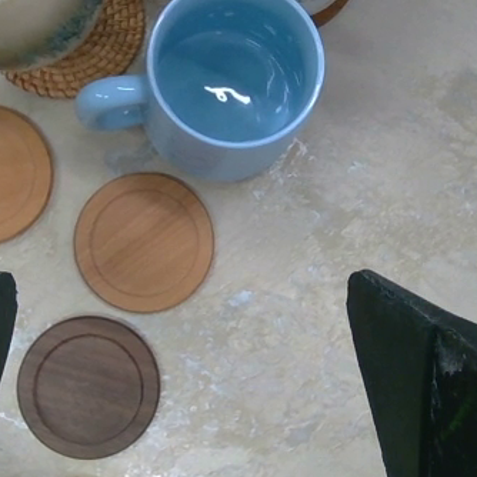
Determine whether the blue mug is positioned to the right of the gripper in the frame. -> yes
Does the woven coaster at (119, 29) lie on the left-hand or right-hand side of the gripper? -> Hmm, left.
How far in front of the tool tip does the blue mug sit along the gripper's axis, ignoring sideways offset? -> The blue mug: 22.1 centimeters.
